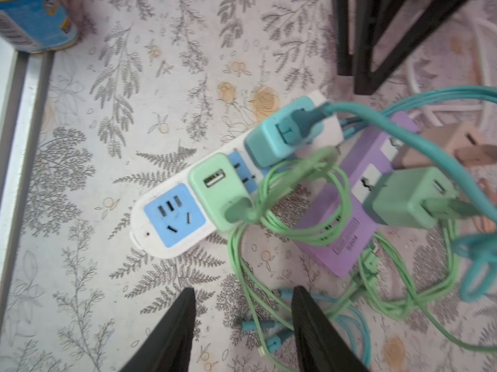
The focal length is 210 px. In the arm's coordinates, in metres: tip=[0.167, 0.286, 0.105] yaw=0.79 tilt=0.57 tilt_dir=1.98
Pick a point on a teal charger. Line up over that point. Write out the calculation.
Teal charger: pixel (266, 146)
Where the gripper would land: (215, 247)
Gap right in the picture ~ 0.023 m
Gap up in the picture ~ 0.073 m
Picture right, in the arm's axes = (cos(yaw), sin(yaw)) = (cos(0.79), sin(0.79)) = (0.704, 0.710)
Picture up, in the arm's axes = (-sin(yaw), cos(yaw)) = (-0.710, 0.704)
Move = gap right * picture right + gap up * picture up = 0.023 * (0.704, 0.710) + 0.073 * (-0.710, 0.704) = (-0.036, 0.068) m
Goal = tip + move = (0.167, 0.286) + (-0.036, 0.068) = (0.131, 0.354) m
Distance to move = sqrt((-0.036)**2 + 0.068**2) = 0.077 m
Lined up before the move (within 0.02 m)? 0.077 >= 0.02, so no
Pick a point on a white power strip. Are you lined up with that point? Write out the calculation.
White power strip: pixel (144, 236)
Where the gripper would land: (215, 247)
Gap right in the picture ~ -0.054 m
Gap up in the picture ~ 0.017 m
Picture right, in the arm's axes = (cos(yaw), sin(yaw)) = (cos(0.79), sin(0.79)) = (0.704, 0.710)
Picture up, in the arm's axes = (-sin(yaw), cos(yaw)) = (-0.710, 0.704)
Move = gap right * picture right + gap up * picture up = -0.054 * (0.704, 0.710) + 0.017 * (-0.710, 0.704) = (-0.050, -0.026) m
Goal = tip + move = (0.167, 0.286) + (-0.050, -0.026) = (0.117, 0.260) m
Distance to move = sqrt((-0.050)**2 + (-0.026)**2) = 0.056 m
Lined up (within 0.02 m)? 0.056 >= 0.02, so no
